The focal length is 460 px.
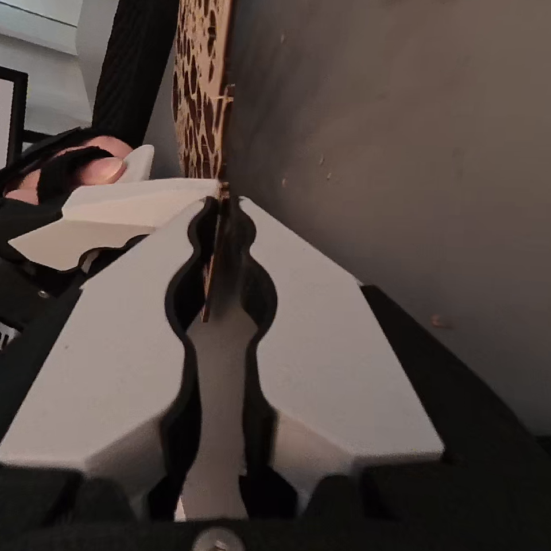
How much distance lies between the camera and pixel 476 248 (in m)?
0.125

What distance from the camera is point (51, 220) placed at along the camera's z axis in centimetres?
17.3

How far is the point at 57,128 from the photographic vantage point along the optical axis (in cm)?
242.0

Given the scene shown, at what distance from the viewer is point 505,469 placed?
6.9cm

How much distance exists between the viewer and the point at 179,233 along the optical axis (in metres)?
0.109

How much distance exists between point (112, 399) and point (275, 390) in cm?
2.6

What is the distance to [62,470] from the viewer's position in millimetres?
62

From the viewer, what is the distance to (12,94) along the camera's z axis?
0.834m

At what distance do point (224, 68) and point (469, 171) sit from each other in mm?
78

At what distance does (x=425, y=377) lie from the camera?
0.264ft

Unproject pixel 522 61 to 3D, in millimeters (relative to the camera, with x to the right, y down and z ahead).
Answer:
(60, -54, 117)

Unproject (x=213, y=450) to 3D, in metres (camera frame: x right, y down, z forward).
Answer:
(-0.032, 0.082, 0.229)

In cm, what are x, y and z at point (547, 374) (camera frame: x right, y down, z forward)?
(5.8, 2.0, 11.1)

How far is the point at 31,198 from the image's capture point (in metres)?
0.203
